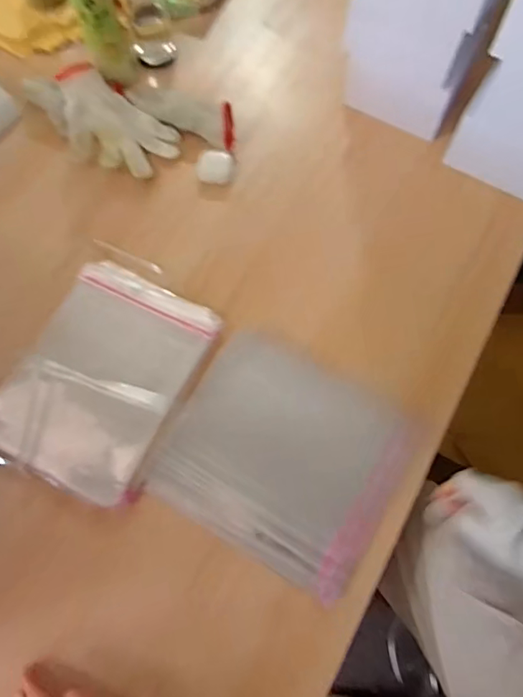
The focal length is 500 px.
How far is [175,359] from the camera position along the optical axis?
60.3 cm

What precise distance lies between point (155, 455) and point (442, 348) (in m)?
0.368

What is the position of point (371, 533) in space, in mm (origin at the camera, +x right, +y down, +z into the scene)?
(121, 205, 550)

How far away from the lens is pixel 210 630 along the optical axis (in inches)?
20.62

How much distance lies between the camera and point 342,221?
0.684 metres

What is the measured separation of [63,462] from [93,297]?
7.91 inches

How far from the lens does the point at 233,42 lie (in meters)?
0.821

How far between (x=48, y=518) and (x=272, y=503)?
247 millimetres

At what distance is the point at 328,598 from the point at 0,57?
35.52 inches

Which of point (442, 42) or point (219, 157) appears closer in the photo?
point (442, 42)

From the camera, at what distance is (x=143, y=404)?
58.1 cm

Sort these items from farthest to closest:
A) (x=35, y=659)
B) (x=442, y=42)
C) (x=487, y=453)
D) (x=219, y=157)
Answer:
1. (x=487, y=453)
2. (x=219, y=157)
3. (x=442, y=42)
4. (x=35, y=659)

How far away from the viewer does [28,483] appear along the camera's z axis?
1.811 feet

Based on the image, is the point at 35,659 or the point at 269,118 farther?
the point at 269,118

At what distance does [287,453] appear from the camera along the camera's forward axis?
0.584m

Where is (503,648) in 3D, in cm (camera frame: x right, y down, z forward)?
(24.4, 30.3, 50.3)

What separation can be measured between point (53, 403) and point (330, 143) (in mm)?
519

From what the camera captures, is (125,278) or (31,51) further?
(31,51)

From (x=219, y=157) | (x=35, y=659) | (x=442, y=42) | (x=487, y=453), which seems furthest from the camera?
(x=487, y=453)

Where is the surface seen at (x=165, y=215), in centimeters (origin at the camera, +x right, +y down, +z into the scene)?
(-13.5, -18.7, 70.2)

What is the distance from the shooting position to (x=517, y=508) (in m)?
0.468

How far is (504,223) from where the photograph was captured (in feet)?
2.240

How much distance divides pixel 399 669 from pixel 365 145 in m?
1.175
